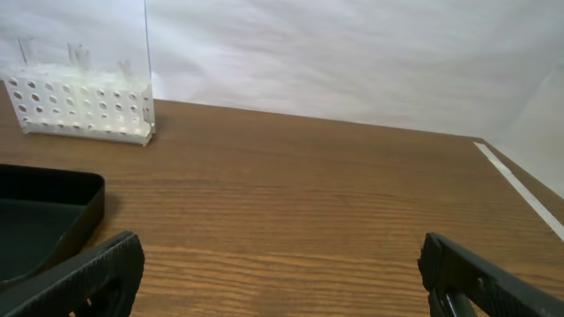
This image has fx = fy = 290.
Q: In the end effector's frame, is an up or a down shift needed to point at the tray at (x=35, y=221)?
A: down
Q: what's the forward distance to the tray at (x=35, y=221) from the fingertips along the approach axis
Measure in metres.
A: 0.158 metres
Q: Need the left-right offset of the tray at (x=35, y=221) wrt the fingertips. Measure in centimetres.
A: left 26.2 centimetres
